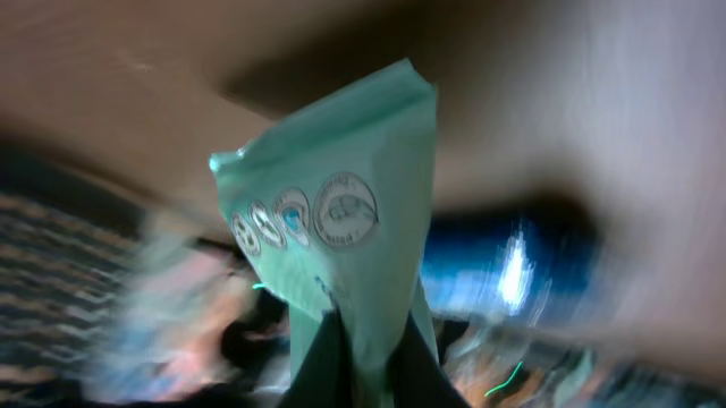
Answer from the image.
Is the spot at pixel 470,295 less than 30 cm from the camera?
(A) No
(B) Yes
(B) Yes
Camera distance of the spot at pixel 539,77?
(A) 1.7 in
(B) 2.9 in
(B) 2.9 in
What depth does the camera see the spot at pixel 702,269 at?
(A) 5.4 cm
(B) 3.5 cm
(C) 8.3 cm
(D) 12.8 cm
(D) 12.8 cm
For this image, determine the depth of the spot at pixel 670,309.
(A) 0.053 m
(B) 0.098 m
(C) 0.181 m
(C) 0.181 m
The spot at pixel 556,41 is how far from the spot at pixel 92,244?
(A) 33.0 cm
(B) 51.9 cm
(B) 51.9 cm
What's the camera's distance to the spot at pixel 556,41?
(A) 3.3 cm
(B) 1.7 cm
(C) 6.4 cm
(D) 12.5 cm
(C) 6.4 cm
